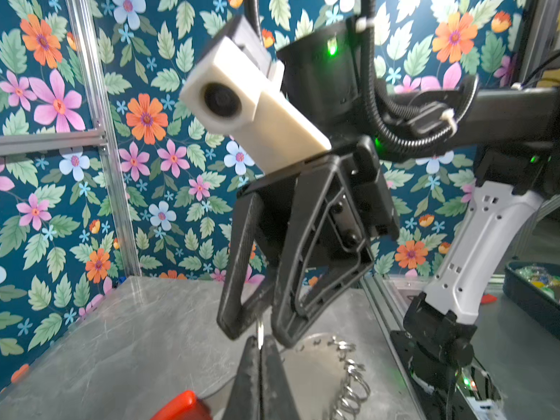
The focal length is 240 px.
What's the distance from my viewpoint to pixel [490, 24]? 557 mm.
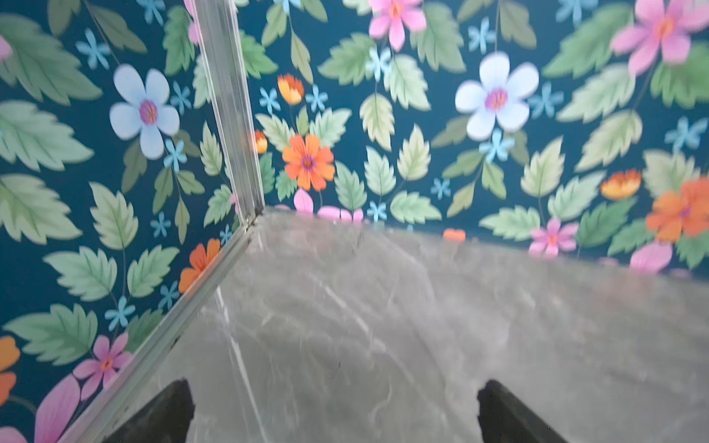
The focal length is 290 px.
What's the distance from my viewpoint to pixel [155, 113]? 324 mm.
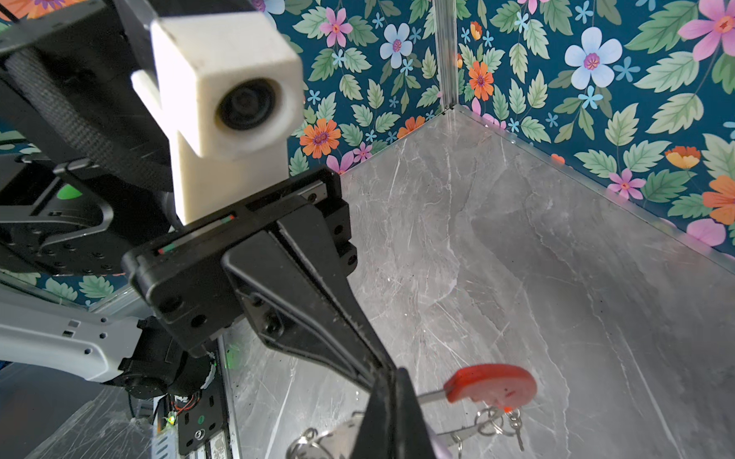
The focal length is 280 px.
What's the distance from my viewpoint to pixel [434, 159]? 644 mm.
